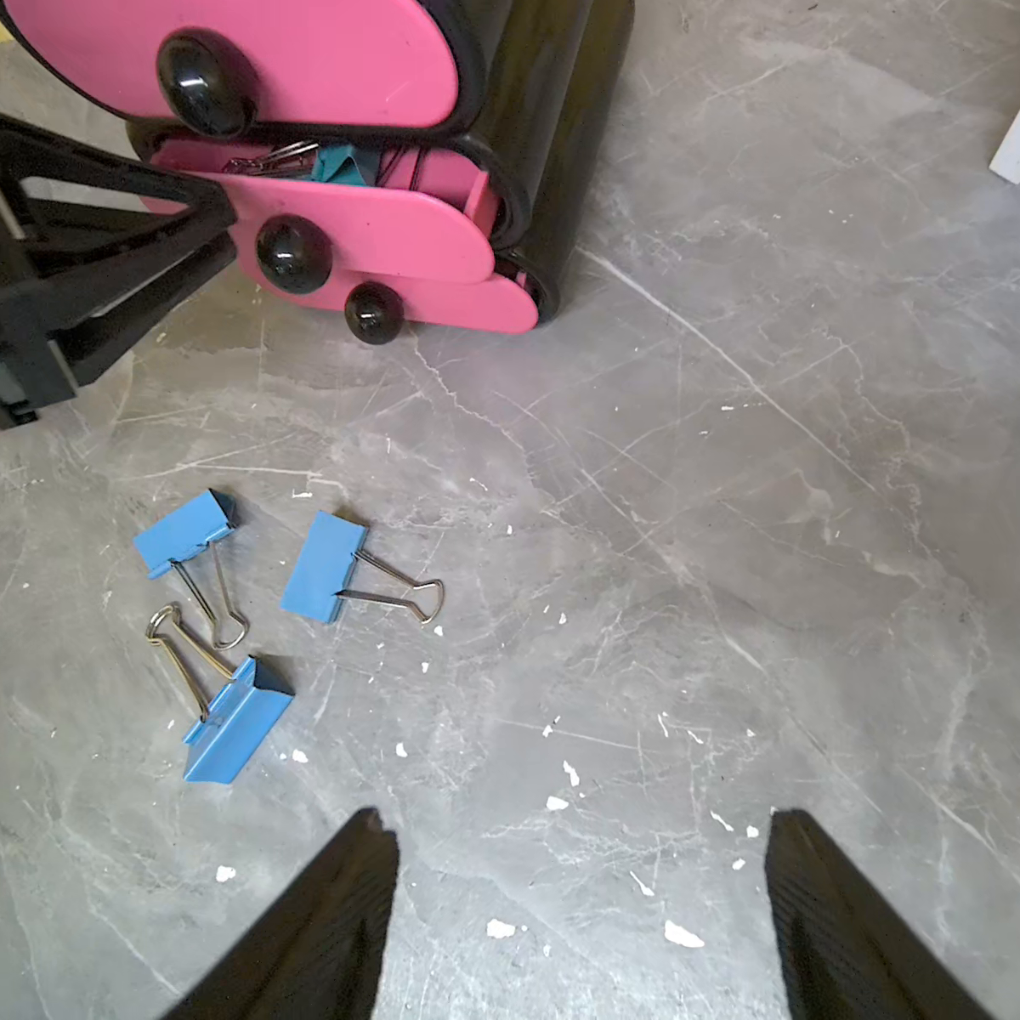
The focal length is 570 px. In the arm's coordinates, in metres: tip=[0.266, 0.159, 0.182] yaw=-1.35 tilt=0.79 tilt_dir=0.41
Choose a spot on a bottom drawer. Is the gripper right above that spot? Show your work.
Bottom drawer: pixel (444, 306)
Going straight down, the gripper lands at: (644, 759)
Error right in the image ≈ -0.100 m
Error up in the image ≈ 0.215 m
Image right, in the arm's axes = (cos(yaw), sin(yaw)) = (cos(-1.35), sin(-1.35)) = (0.219, -0.976)
Image up, in the arm's axes = (-sin(yaw), cos(yaw)) = (0.976, 0.219)
Move = error right * image right + error up * image up = -0.100 * (0.219, -0.976) + 0.215 * (0.976, 0.219) = (0.188, 0.145) m
Target = tip + move = (0.266, 0.159) + (0.188, 0.145) = (0.454, 0.304) m
Length of the move = sqrt(0.188^2 + 0.145^2) = 0.237 m
Lined up (within 0.02 m)? 0.237 >= 0.02, so no
